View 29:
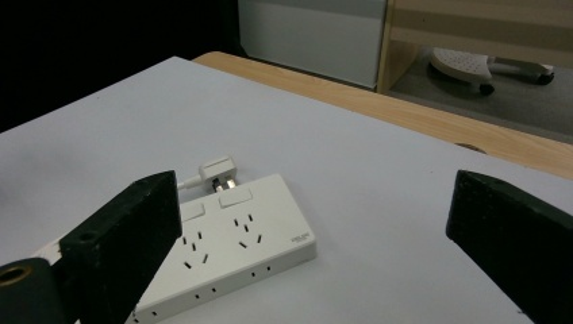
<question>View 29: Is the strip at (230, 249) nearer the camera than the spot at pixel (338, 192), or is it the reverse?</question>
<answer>The strip at (230, 249)</answer>
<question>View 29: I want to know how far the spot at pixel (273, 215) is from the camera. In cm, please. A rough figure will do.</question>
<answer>25 cm</answer>
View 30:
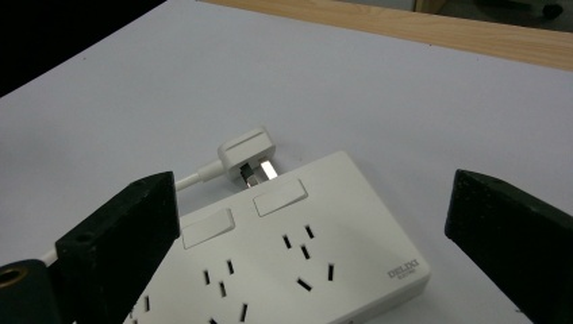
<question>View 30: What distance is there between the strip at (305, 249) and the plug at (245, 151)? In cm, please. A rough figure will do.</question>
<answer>7 cm</answer>
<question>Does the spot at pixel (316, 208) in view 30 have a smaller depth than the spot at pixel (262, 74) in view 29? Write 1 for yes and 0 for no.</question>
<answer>1</answer>
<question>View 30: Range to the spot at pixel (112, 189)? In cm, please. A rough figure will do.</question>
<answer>23 cm</answer>
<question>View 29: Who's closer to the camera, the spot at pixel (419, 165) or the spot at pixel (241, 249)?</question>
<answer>The spot at pixel (241, 249)</answer>
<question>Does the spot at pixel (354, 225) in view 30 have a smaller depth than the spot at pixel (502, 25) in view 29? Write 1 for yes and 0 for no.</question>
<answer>1</answer>
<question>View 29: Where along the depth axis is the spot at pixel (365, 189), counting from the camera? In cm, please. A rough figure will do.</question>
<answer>30 cm</answer>
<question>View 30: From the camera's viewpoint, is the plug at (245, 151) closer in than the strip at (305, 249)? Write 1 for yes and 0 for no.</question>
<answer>0</answer>
